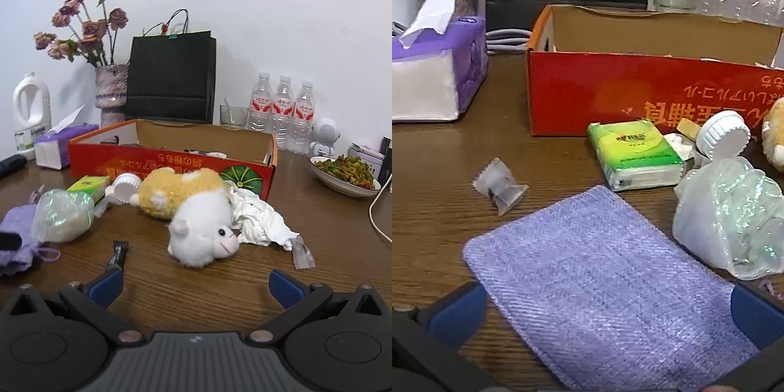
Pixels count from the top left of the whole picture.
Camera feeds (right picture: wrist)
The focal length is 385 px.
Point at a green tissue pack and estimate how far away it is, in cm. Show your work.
Location: (635, 154)
Endpoints: (597, 158), (675, 150)
Size in the image = √((675 - 597)² + (158 - 150)²) = 78 px
True size ≈ 5.3 cm
Depth = focal length · true size / size in the image = 385 · 5.3 / 78 = 26.2 cm
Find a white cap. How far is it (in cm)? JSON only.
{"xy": [723, 136], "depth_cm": 26.8}
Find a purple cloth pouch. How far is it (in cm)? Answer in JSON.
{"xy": [611, 293], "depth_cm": 17.4}
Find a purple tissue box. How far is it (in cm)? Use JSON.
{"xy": [421, 77], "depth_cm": 29.1}
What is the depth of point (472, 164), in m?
0.268
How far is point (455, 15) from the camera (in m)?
0.555
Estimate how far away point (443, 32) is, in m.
0.283
